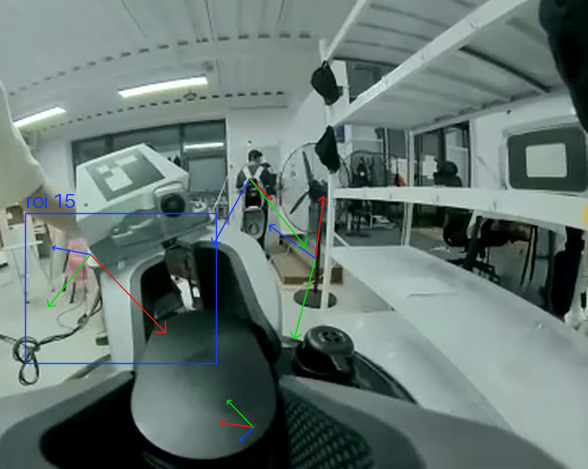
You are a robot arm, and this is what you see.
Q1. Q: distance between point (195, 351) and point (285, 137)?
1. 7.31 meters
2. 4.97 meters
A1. 2

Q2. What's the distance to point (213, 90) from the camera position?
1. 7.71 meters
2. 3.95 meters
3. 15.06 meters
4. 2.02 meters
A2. 2

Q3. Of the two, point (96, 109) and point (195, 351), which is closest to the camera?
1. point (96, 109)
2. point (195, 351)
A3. 2

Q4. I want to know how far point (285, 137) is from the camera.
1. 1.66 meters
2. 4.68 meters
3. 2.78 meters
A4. 2

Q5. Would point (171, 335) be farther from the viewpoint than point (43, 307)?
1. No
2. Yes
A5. 1

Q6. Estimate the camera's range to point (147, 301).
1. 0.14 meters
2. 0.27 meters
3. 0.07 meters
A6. 1

